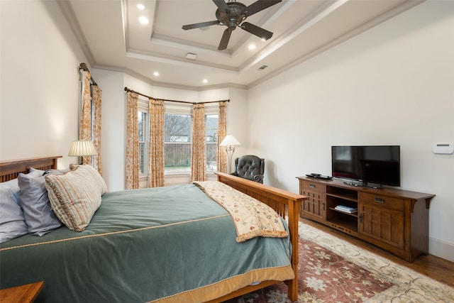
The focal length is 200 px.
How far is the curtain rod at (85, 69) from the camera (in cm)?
312.2
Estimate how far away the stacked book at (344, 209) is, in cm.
286.9
